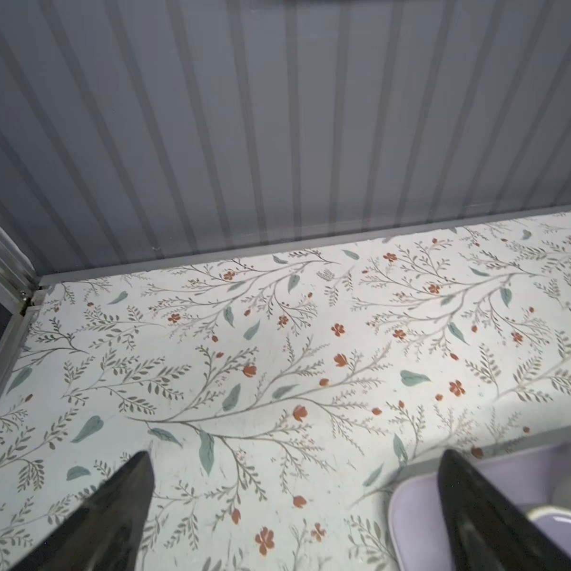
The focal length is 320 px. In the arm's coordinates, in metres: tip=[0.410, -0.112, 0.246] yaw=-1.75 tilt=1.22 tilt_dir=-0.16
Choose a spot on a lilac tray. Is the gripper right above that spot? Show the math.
Lilac tray: at (527, 472)
Going straight down, the gripper lands at: (308, 560)
Error right in the image ≈ 0.203 m
Error up in the image ≈ 0.054 m
Image right, in the arm's axes = (cos(yaw), sin(yaw)) = (cos(-1.75), sin(-1.75)) = (-0.178, -0.984)
Image up, in the arm's axes = (-sin(yaw), cos(yaw)) = (0.984, -0.178)
Move = error right · image right + error up · image up = 0.203 · (-0.178, -0.984) + 0.054 · (0.984, -0.178) = (0.017, -0.209) m
Target = tip + move = (0.410, -0.112) + (0.017, -0.209) = (0.427, -0.321) m
Length of the move = √(0.017² + (-0.209)²) = 0.210 m
Lined up (within 0.02 m)? 0.210 ≥ 0.02, so no
